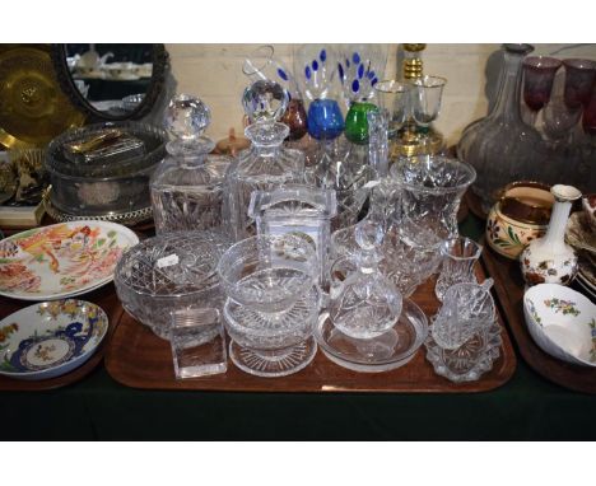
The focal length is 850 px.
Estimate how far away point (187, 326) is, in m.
1.210
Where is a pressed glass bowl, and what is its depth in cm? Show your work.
Location: (170, 276)
Edges: (122, 304), (227, 243)
Size in pixels = sqrt((227 - 122)^2 + (304 - 243)^2) = 121 px
Actual size ≈ 18.2 cm
Depth = focal length * actual size / size in pixels = 850 * 18.2 / 121 = 127.9 cm
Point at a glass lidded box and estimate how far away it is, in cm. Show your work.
Location: (105, 168)
Edges: (51, 190), (164, 144)
Size in pixels = sqrt((164 - 51)^2 + (190 - 144)^2) = 122 px
Actual size ≈ 21.8 cm
Depth = focal length * actual size / size in pixels = 850 * 21.8 / 122 = 151.9 cm
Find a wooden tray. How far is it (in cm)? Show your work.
Location: (320, 377)
Edges: (106, 365), (515, 365)
Size in pixels = 515 - 106 = 409 px
Actual size ≈ 57.8 cm
Depth = focal length * actual size / size in pixels = 850 * 57.8 / 409 = 120.1 cm
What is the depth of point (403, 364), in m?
1.207
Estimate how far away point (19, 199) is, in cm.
155.4
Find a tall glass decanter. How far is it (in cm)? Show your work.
Location: (503, 135)
Edges: (487, 211), (517, 45)
Size in pixels = sqrt((517 - 487)^2 + (211 - 45)^2) = 169 px
Actual size ≈ 31.1 cm
Depth = focal length * actual size / size in pixels = 850 * 31.1 / 169 = 156.4 cm
